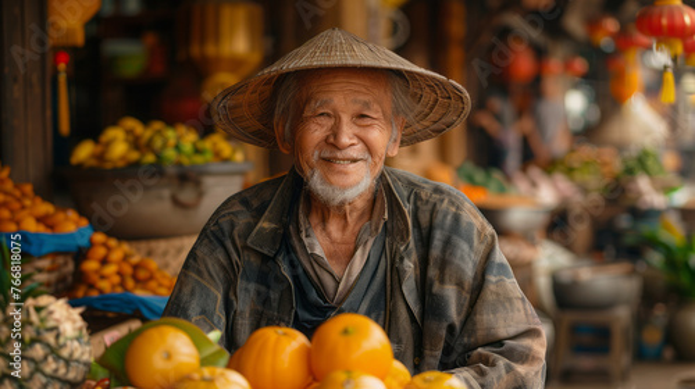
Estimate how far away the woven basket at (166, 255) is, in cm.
323.4
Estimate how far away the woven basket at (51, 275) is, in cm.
264.3
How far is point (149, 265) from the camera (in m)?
2.863
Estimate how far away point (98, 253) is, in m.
2.789
